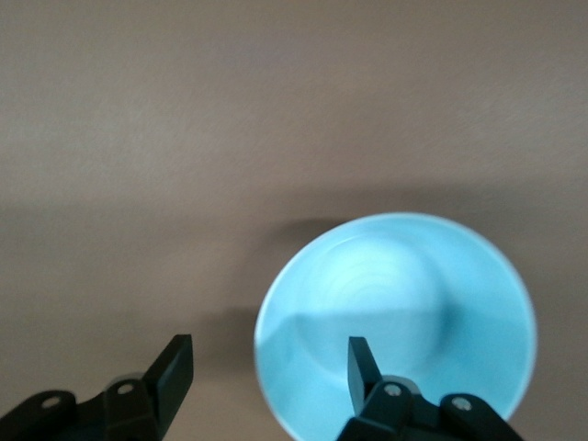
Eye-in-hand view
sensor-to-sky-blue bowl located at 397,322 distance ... 20 cm.
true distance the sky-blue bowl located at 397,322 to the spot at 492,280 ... 6 cm.
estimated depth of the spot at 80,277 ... 20 cm.
